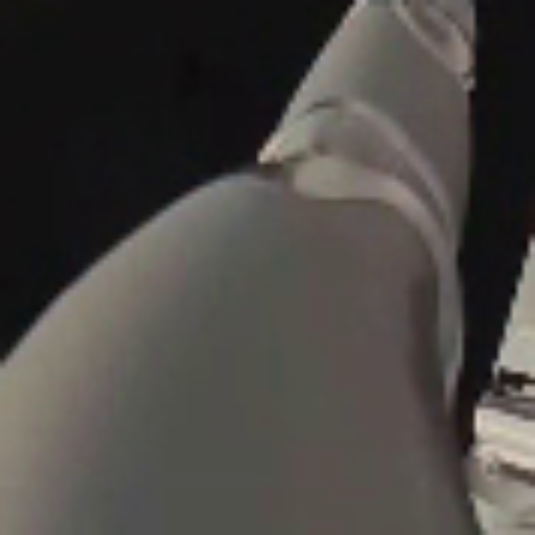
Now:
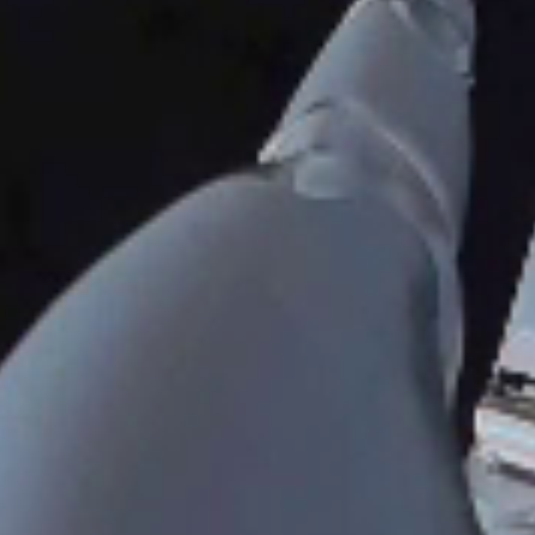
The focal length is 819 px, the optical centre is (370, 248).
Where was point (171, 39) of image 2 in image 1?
[197, 96]
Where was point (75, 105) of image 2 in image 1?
[98, 152]
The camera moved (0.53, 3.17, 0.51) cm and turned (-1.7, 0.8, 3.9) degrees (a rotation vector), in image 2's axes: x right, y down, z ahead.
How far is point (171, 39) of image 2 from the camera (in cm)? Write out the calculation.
Match in image 1: (197, 96)
Lens distortion: too large to triangulate
Depth ~ 72.5 cm
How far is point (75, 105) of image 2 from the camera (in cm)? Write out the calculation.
Match in image 1: (98, 152)
Lens distortion: too large to triangulate
Depth ~ 73.3 cm
